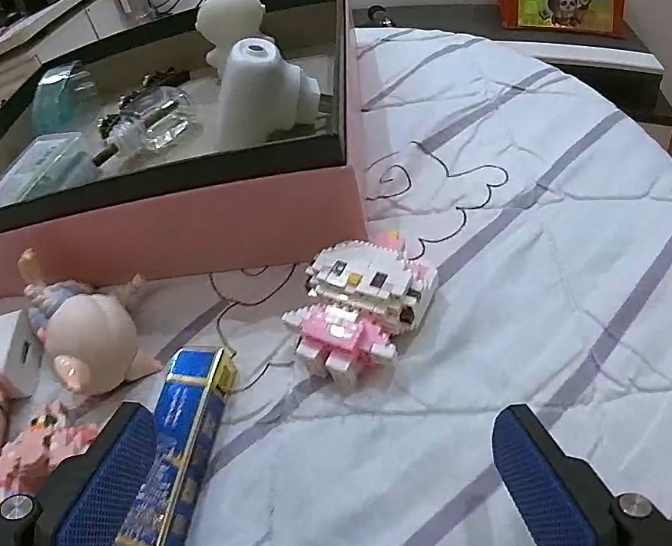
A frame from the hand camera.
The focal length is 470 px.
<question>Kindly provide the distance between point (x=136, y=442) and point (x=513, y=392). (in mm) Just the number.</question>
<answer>115</answer>
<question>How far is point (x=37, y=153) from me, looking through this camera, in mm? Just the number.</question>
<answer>259</answer>
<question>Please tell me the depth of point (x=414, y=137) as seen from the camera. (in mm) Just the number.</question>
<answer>243</answer>
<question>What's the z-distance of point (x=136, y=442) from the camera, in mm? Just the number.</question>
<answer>97</answer>
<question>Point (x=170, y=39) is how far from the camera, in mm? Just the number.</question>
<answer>337</answer>
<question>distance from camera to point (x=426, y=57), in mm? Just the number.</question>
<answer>300</answer>
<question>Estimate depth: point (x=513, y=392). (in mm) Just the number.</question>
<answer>145</answer>
